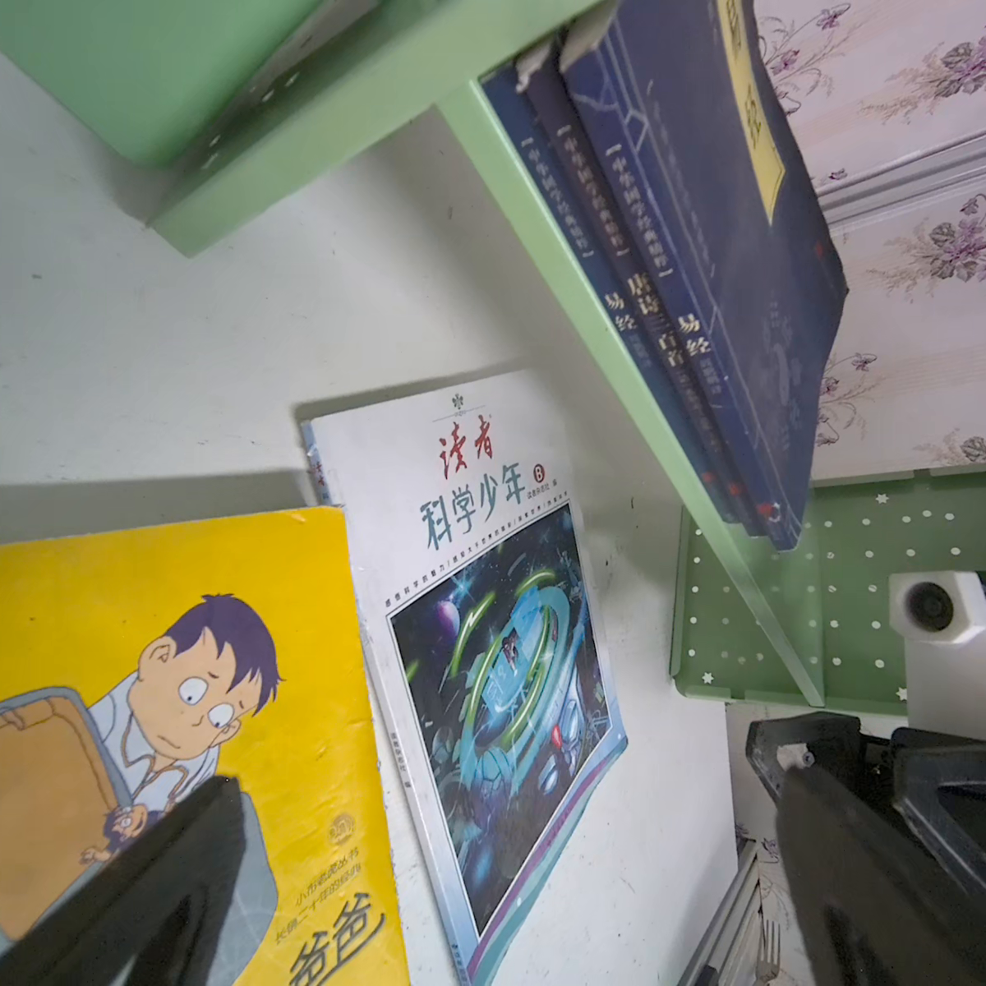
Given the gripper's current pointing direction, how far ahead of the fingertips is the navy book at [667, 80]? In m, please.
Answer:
About 0.138 m.
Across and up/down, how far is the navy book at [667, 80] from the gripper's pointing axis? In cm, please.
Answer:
Right 4.8 cm; up 11.5 cm.
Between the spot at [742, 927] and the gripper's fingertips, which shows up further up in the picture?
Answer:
The gripper's fingertips.
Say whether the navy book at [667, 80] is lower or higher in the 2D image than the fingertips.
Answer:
Higher.
